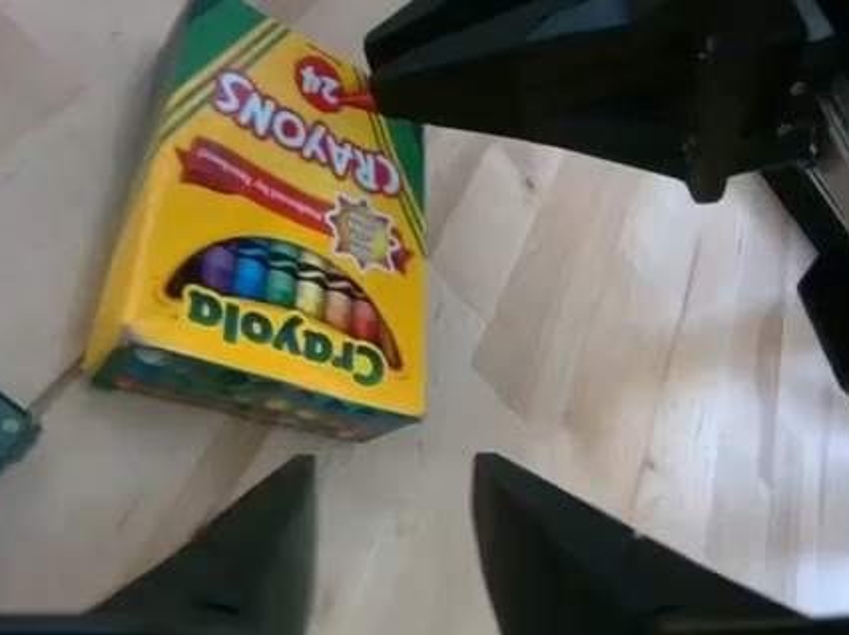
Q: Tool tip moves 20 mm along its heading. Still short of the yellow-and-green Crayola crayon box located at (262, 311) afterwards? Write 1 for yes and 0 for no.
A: 1
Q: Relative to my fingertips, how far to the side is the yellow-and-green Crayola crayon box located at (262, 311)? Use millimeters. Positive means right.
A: -27
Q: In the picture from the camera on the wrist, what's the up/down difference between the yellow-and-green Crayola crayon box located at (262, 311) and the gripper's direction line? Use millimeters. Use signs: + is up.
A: +19
